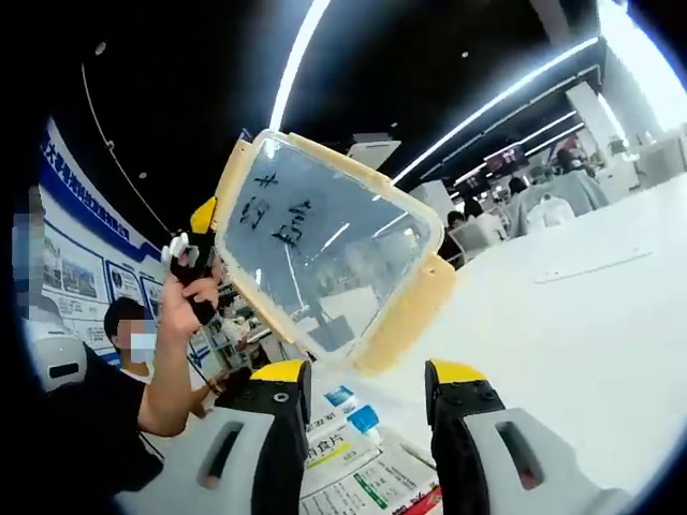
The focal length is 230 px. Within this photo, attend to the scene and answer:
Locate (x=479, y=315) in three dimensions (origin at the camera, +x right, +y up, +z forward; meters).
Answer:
(0.224, -0.110, 0.412)

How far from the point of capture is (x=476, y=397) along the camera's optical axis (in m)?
0.066

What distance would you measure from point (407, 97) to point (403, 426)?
335.8cm

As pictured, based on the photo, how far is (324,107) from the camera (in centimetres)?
220.5

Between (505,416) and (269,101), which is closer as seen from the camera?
(505,416)

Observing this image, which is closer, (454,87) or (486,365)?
(486,365)

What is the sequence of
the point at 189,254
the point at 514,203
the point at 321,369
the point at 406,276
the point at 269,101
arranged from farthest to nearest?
the point at 269,101 → the point at 514,203 → the point at 321,369 → the point at 189,254 → the point at 406,276

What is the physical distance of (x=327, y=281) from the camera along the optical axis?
165 millimetres

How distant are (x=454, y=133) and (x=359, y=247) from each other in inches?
180.96

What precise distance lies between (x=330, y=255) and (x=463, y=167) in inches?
223.64

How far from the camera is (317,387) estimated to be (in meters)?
0.408

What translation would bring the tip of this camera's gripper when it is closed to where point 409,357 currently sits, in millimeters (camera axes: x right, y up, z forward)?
(65, -122, 260)

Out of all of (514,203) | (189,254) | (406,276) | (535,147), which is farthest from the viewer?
(535,147)

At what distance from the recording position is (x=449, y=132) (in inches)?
144.02

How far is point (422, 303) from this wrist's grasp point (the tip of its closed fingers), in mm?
39

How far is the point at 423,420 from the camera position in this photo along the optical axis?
0.210 metres

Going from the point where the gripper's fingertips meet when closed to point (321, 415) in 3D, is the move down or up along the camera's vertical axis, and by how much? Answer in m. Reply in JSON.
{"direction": "down", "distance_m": 0.112}

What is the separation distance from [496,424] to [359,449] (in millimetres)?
139

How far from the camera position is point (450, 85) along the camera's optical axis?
2352 mm

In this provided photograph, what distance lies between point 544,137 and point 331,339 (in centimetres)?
637.4

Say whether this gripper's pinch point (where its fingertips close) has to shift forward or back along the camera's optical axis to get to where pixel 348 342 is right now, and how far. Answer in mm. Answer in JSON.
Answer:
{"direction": "forward", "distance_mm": 29}

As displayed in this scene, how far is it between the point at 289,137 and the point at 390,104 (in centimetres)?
313.7

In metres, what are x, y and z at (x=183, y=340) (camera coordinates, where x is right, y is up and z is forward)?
(-0.268, -0.114, 0.231)

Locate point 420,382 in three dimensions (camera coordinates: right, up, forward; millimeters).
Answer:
(76, -178, 294)

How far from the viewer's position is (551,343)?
0.676 feet

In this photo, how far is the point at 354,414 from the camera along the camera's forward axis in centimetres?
18.7

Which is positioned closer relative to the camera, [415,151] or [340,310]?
[340,310]
